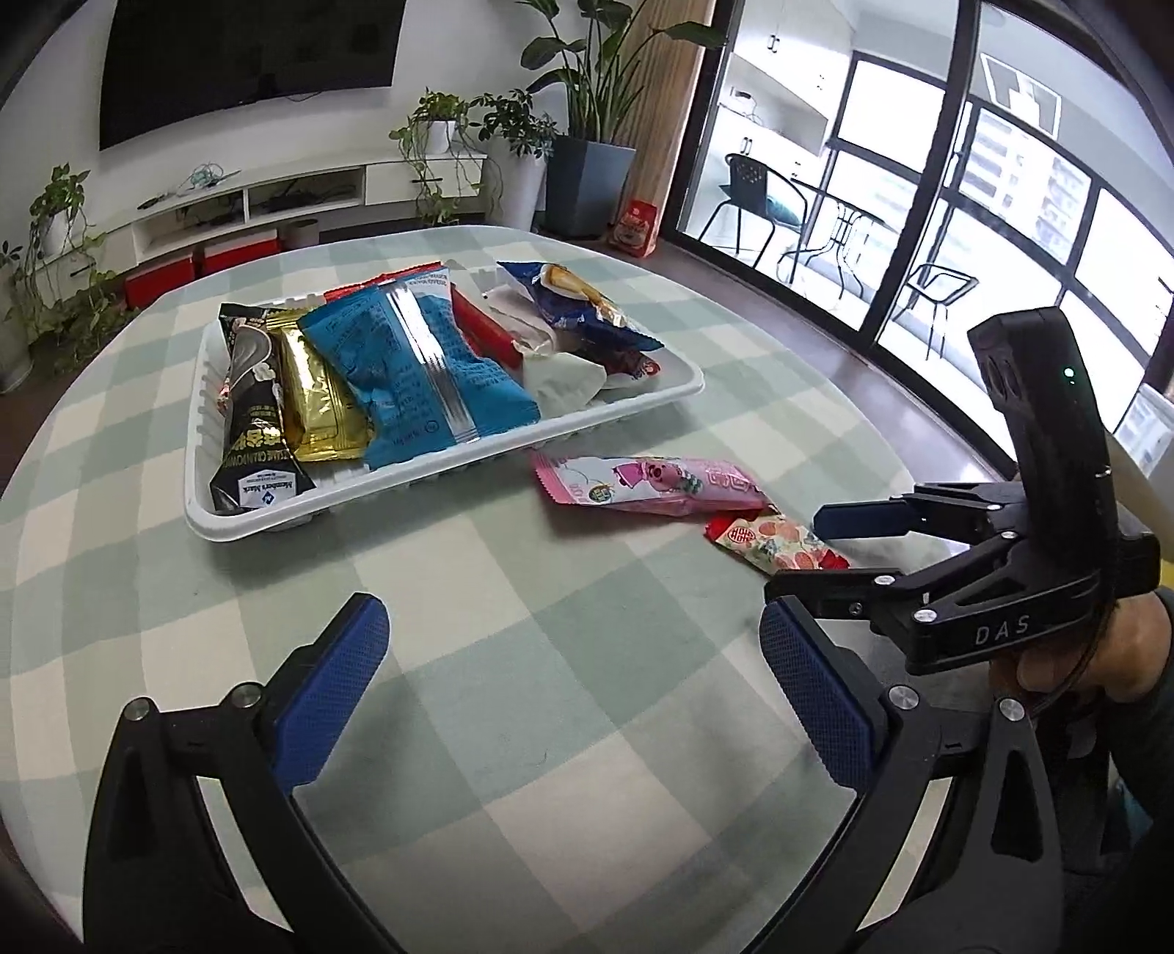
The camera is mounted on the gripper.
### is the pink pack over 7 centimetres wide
no

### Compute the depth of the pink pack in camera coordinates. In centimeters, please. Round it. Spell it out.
twenty-one centimetres

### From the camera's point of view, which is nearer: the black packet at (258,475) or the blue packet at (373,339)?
the black packet

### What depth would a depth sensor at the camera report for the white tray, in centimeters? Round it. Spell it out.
sixteen centimetres

